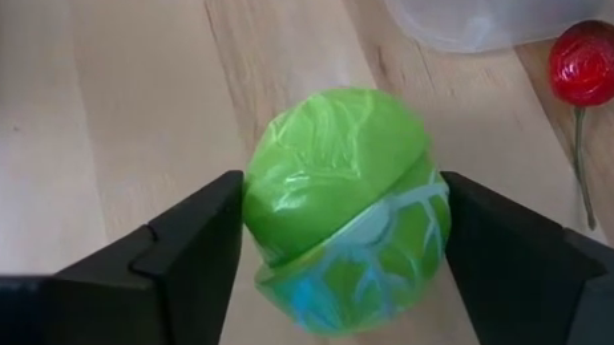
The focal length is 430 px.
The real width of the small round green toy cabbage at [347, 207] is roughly 43 millimeters.
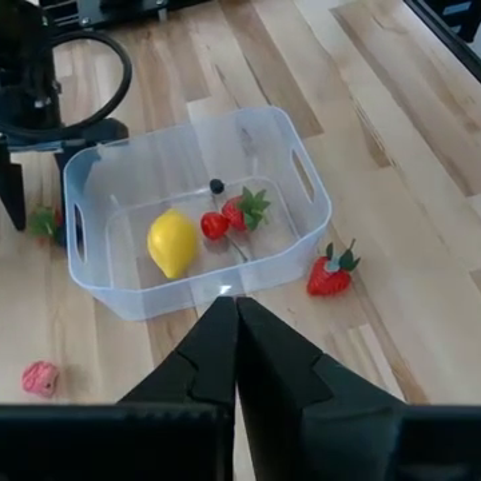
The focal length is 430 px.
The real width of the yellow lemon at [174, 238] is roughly 45 millimeters.
